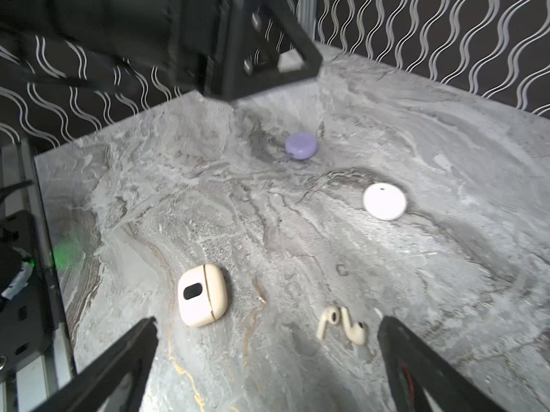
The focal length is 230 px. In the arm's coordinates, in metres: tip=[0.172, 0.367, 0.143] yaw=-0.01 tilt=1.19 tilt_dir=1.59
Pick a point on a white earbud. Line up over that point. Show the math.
White earbud: at (331, 312)
Where the gripper would land: (275, 376)
Error right in the image ≈ 0.054 m
Error up in the image ≈ 0.043 m
Image right, in the arm's axes = (cos(yaw), sin(yaw)) = (cos(-0.01), sin(-0.01)) = (1.000, -0.010)
Image up, in the arm's axes = (-sin(yaw), cos(yaw)) = (0.010, 1.000)
Move = error right × image right + error up × image up = 0.054 × (1.000, -0.010) + 0.043 × (0.010, 1.000) = (0.054, 0.042) m
Target = tip + move = (0.172, 0.367) + (0.054, 0.042) = (0.226, 0.409) m
Distance to move = √(0.054² + 0.042²) = 0.068 m
Already lined up (within 0.02 m)? 0.068 ≥ 0.02, so no
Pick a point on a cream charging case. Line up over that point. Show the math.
Cream charging case: at (202, 292)
Where the gripper would land: (275, 376)
Error right in the image ≈ -0.066 m
Error up in the image ≈ 0.058 m
Image right, in the arm's axes = (cos(yaw), sin(yaw)) = (cos(-0.01), sin(-0.01)) = (1.000, -0.010)
Image up, in the arm's axes = (-sin(yaw), cos(yaw)) = (0.010, 1.000)
Move = error right × image right + error up × image up = -0.066 × (1.000, -0.010) + 0.058 × (0.010, 1.000) = (-0.065, 0.059) m
Target = tip + move = (0.172, 0.367) + (-0.065, 0.059) = (0.107, 0.426) m
Distance to move = √((-0.065)² + 0.059²) = 0.088 m
Already lined up (within 0.02 m)? 0.088 ≥ 0.02, so no
